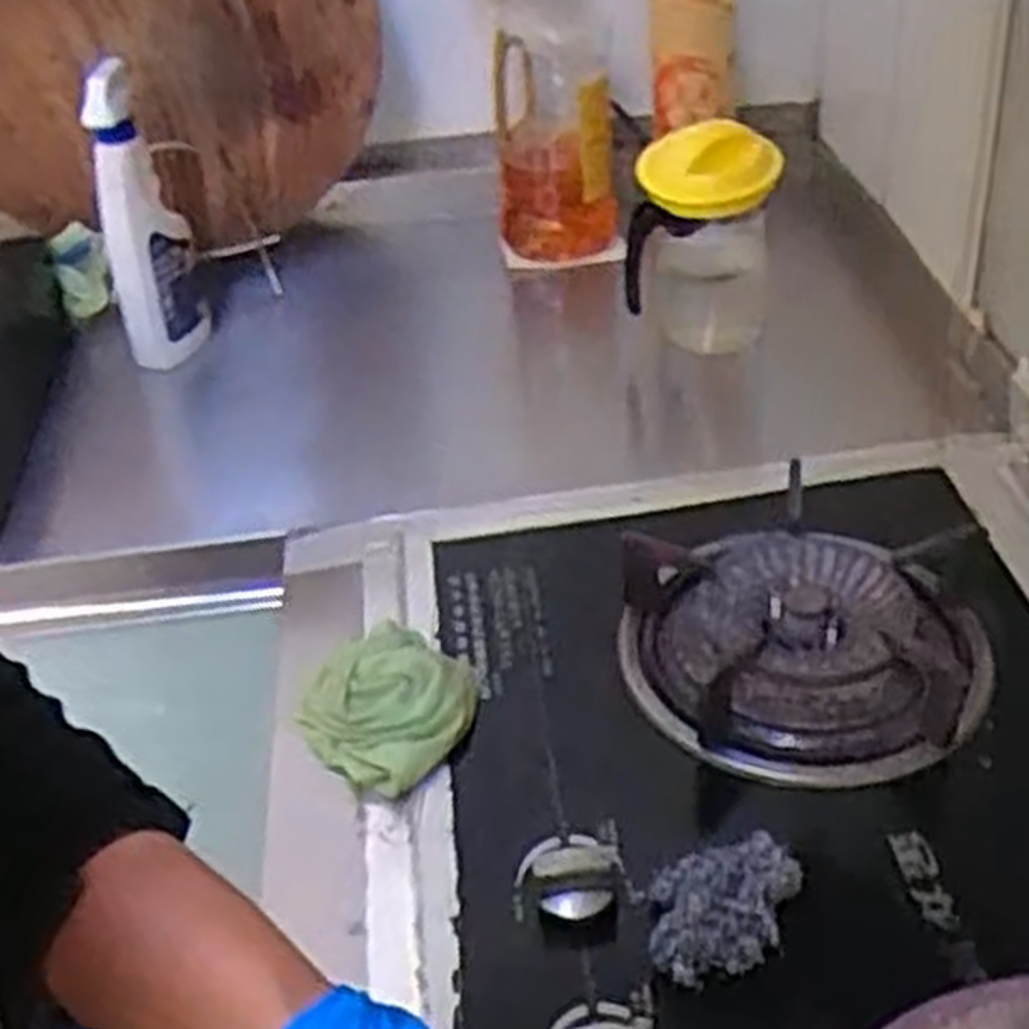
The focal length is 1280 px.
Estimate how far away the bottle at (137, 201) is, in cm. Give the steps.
Edge pixels: (100, 62), (178, 367)
Real size ≈ 25.5 cm
Apparent size = √((178 − 100)² + (367 − 62)²) = 315 px
Depth = focal length × real size / apparent size = 1280 × 25.5 / 315 = 103.6 cm
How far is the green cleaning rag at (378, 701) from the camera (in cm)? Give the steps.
Edge pixels: (435, 643), (329, 772)
Real size ≈ 9.3 cm
Apparent size = √((435 − 329)² + (772 − 643)²) = 167 px
Depth = focal length × real size / apparent size = 1280 × 9.3 / 167 = 71.3 cm
